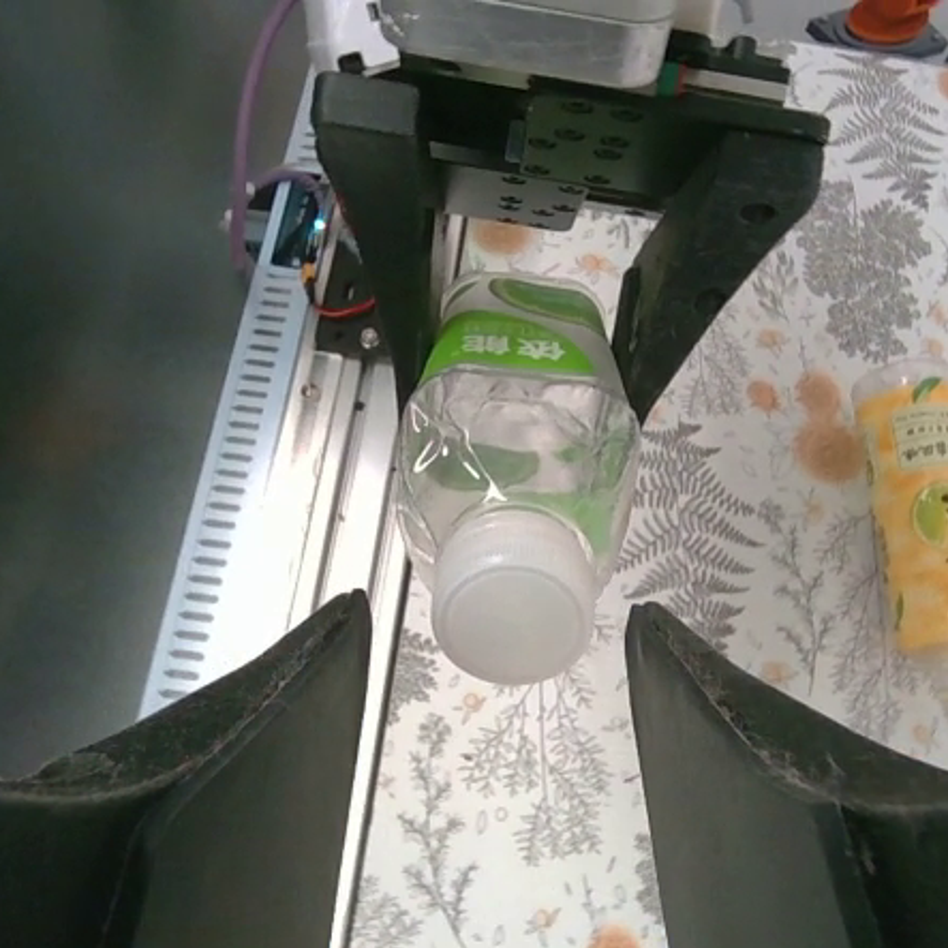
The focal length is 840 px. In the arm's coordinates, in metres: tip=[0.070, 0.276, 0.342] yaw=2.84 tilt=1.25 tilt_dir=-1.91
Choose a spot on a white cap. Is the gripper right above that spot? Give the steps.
White cap: pixel (514, 598)
Where the gripper would land: (492, 631)
Offset right in the image ≈ 0.004 m
Offset up in the image ≈ 0.005 m
Image right, in the arm's axes = (cos(yaw), sin(yaw)) = (cos(2.84), sin(2.84)) = (-0.955, 0.297)
Image up, in the arm's axes = (-sin(yaw), cos(yaw)) = (-0.297, -0.955)
Move = offset right · image right + offset up · image up = 0.004 · (-0.955, 0.297) + 0.005 · (-0.297, -0.955) = (-0.005, -0.004) m
Target = tip + move = (0.070, 0.276) + (-0.005, -0.004) = (0.065, 0.272) m
Distance to move = √((-0.005)² + (-0.004)²) = 0.006 m
Lined up (within 0.02 m)? 0.006 < 0.02, so yes
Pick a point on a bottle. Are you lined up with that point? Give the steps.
Bottle: pixel (518, 433)
Where the gripper would land: (492, 631)
Offset right in the image ≈ 0.006 m
Offset up in the image ≈ 0.048 m
Image right, in the arm's axes = (cos(yaw), sin(yaw)) = (cos(2.84), sin(2.84)) = (-0.955, 0.297)
Image up, in the arm's axes = (-sin(yaw), cos(yaw)) = (-0.297, -0.955)
Move = offset right · image right + offset up · image up = 0.006 · (-0.955, 0.297) + 0.048 · (-0.297, -0.955) = (-0.020, -0.044) m
Target = tip + move = (0.070, 0.276) + (-0.020, -0.044) = (0.050, 0.232) m
Distance to move = √((-0.020)² + (-0.044)²) = 0.048 m
Lined up (within 0.02 m)? 0.048 ≥ 0.02, so no
